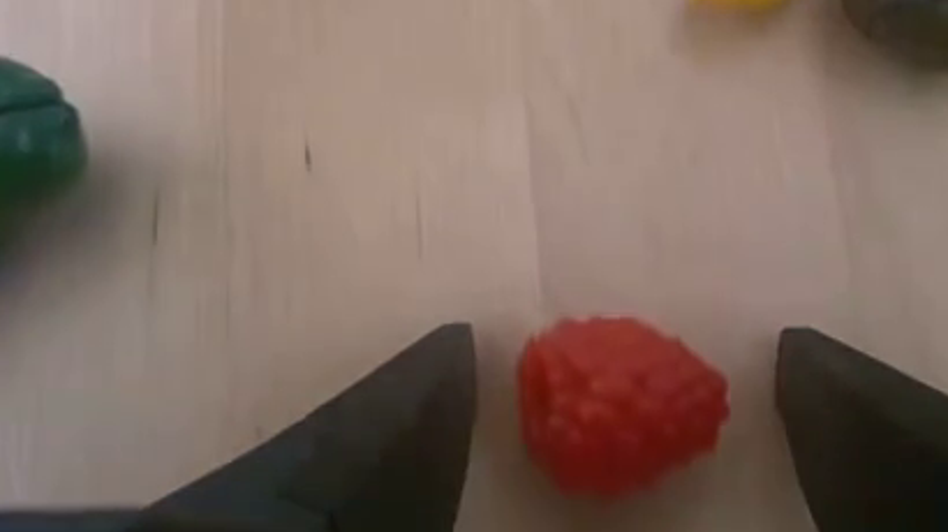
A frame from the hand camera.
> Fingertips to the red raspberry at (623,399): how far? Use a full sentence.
The Euclidean distance from the gripper fingertips to the red raspberry at (623,399) is 1.6 cm.
